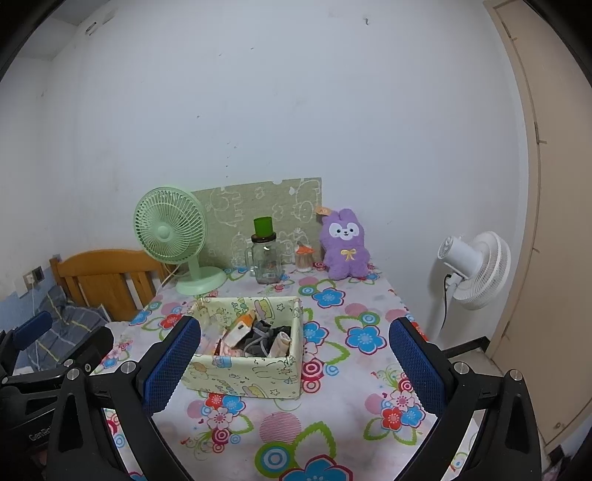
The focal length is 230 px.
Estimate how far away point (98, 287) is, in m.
0.80
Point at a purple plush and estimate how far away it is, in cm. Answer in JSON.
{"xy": [342, 232], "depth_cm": 65.5}
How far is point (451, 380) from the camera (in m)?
0.06
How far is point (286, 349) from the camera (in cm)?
29.9
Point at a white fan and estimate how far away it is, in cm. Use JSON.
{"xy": [480, 264], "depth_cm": 57.4}
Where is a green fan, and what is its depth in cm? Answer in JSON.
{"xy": [169, 219], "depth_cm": 50.5}
